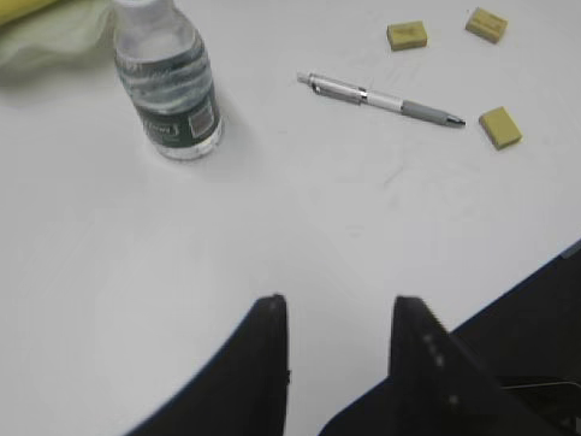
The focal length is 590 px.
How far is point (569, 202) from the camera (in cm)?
47.9
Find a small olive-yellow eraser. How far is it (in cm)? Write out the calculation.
Location: (485, 24)
Edges: (470, 17), (503, 33)
Span in pixels = sqrt((503 - 470)^2 + (33 - 17)^2) = 37 px
True span ≈ 3.3 cm
Distance = focal length * true span / span in pixels = 590 * 3.3 / 37 = 52.6 cm
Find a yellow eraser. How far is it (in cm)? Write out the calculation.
Location: (498, 123)
Edges: (490, 111), (510, 144)
Span in pixels = sqrt((510 - 490)^2 + (144 - 111)^2) = 39 px
True span ≈ 3.3 cm
Distance = focal length * true span / span in pixels = 590 * 3.3 / 39 = 49.9 cm
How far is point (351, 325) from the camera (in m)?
0.430
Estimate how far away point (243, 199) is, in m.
0.468
